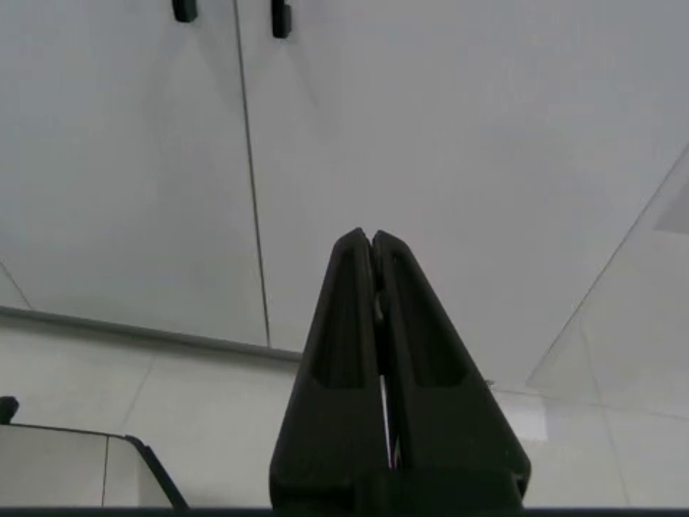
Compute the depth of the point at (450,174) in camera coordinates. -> About 443mm.
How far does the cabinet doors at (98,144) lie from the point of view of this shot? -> About 488mm.
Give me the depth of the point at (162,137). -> About 474mm.
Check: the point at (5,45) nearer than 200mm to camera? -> No.
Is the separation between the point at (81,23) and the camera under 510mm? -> Yes.
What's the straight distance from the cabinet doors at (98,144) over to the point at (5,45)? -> About 112mm.
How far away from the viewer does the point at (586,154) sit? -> About 412mm.
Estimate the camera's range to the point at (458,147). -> About 421mm.
